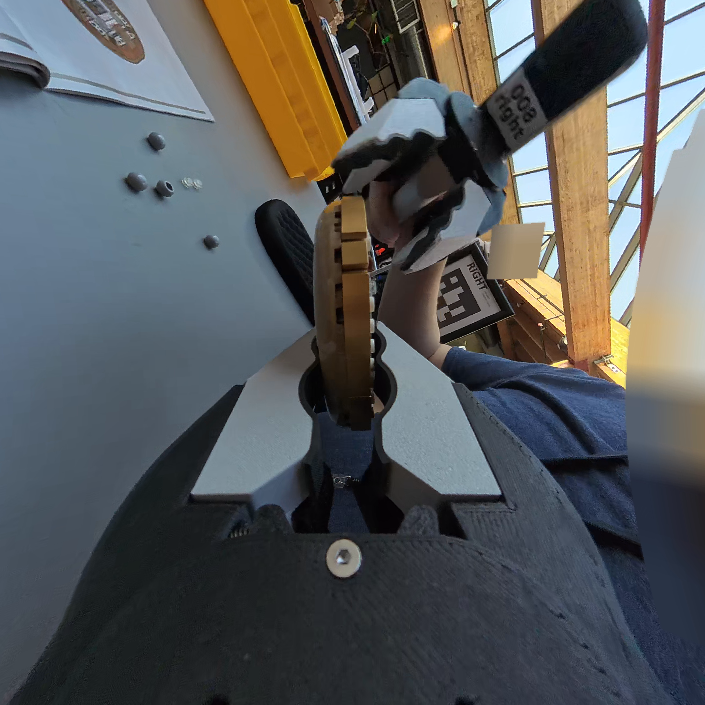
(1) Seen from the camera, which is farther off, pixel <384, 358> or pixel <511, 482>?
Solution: pixel <384, 358>
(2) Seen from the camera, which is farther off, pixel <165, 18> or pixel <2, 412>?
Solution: pixel <165, 18>
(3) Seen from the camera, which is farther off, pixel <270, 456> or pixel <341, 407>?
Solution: pixel <341, 407>
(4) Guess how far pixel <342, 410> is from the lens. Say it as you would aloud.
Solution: ten centimetres
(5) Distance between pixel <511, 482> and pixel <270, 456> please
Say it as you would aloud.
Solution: six centimetres
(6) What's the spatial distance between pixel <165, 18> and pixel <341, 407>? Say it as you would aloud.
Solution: forty-three centimetres
